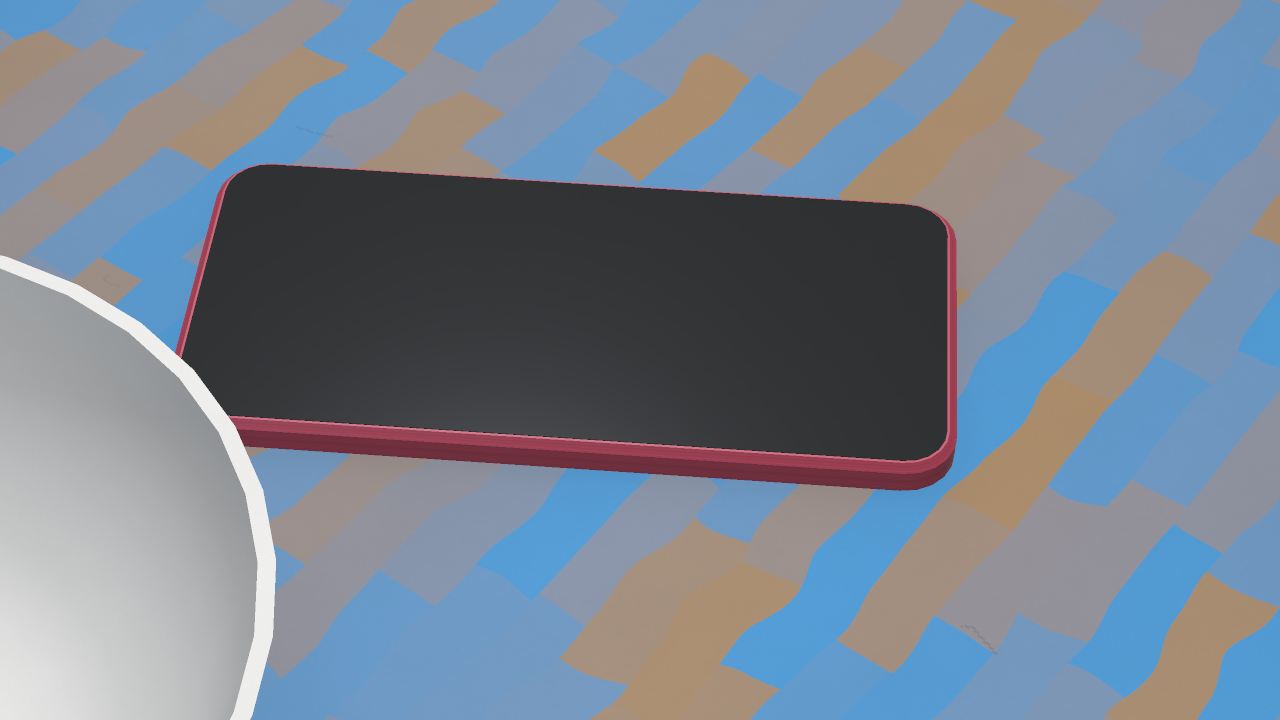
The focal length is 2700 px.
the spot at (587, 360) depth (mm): 534
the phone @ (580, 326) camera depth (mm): 540
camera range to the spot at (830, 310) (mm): 544
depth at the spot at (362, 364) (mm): 533
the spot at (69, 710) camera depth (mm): 477
